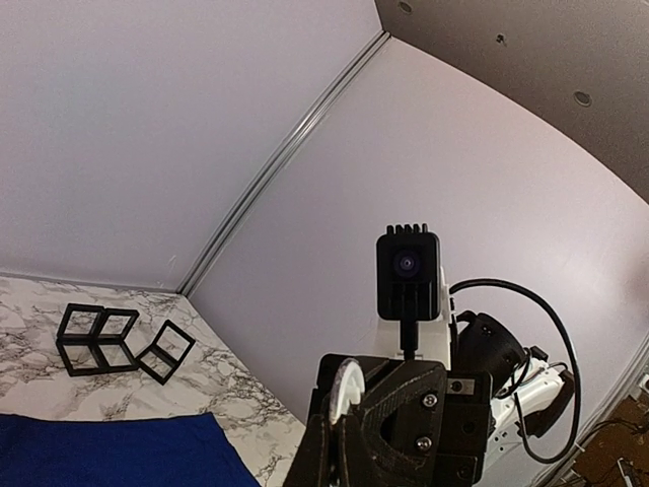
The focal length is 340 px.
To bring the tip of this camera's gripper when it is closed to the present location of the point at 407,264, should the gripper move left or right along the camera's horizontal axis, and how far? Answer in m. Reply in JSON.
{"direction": "right", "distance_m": 0.042}

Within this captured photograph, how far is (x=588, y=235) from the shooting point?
24.81 inches

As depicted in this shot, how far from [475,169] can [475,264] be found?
0.222m

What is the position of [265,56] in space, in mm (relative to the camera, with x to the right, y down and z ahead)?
(-141, -412, 641)

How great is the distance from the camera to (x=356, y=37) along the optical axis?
807 millimetres

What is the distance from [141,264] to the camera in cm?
72.8

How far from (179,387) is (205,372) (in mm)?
97

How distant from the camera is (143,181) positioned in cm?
60.6

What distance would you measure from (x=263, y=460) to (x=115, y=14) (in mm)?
769

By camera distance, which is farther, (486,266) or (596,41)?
(596,41)

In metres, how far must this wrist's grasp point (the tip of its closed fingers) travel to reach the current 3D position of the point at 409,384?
0.047

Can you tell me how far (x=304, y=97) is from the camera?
0.831 meters

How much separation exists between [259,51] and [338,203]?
0.403 meters

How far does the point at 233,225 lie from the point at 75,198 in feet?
1.474

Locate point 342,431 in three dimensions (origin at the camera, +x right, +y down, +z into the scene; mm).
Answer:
(3, 47, 79)

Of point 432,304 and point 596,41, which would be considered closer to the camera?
point 432,304

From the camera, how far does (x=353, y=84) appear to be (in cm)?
87.1

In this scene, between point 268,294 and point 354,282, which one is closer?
point 354,282

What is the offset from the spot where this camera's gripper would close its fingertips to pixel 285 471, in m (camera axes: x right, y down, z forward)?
(-0.084, 0.348, 0.436)

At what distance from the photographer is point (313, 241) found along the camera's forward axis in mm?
832

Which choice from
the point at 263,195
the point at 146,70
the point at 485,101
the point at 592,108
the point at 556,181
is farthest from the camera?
the point at 592,108

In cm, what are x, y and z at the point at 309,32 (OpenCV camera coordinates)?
(-5.0, -50.2, 68.3)

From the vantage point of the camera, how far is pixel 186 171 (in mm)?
684

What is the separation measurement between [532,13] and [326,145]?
4.763 feet

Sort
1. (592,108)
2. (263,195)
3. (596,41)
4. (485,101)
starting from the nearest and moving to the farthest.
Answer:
(485,101) < (263,195) < (596,41) < (592,108)

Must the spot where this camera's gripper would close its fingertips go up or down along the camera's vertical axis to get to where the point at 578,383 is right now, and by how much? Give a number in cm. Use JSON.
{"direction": "down", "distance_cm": 12.8}

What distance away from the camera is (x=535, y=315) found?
64.7 cm
